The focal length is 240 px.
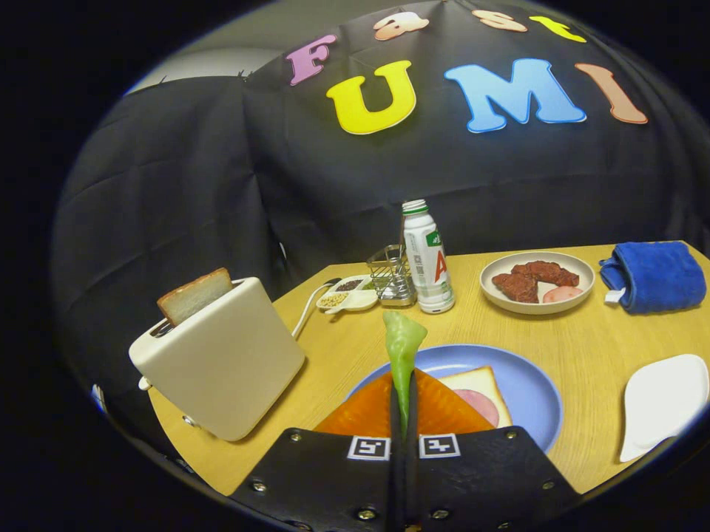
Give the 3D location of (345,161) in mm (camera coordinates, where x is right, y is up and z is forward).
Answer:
(-48, 401, 748)

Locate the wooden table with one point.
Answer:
[588, 340]

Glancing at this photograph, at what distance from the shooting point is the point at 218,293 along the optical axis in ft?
0.890

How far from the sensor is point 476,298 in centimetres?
40.2

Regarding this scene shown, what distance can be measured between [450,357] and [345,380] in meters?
0.144

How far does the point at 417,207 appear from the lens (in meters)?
0.346

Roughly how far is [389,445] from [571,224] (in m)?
0.740

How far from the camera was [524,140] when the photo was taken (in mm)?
454

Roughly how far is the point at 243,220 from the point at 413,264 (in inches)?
31.95

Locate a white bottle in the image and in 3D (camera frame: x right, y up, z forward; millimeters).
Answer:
(427, 259), at (110, 12, 360)

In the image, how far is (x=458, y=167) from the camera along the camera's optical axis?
58.9 cm

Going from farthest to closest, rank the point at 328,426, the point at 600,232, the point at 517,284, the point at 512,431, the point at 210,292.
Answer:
the point at 600,232, the point at 517,284, the point at 210,292, the point at 328,426, the point at 512,431

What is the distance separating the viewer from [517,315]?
1.014 ft

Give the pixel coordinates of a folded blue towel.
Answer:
[654,276]

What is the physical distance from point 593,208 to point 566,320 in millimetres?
474

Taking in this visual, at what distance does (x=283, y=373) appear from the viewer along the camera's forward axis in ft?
0.969

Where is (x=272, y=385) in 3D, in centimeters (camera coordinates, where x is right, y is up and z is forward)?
(-11.7, -17.5, 27.2)

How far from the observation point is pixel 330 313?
47.7cm

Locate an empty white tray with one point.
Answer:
(663,403)

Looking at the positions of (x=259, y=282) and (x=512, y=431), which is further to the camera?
(x=259, y=282)

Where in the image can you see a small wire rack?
(391, 276)

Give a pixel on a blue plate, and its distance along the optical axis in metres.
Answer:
[528,385], 0.164 metres

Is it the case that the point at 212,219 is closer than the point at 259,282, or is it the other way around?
the point at 259,282
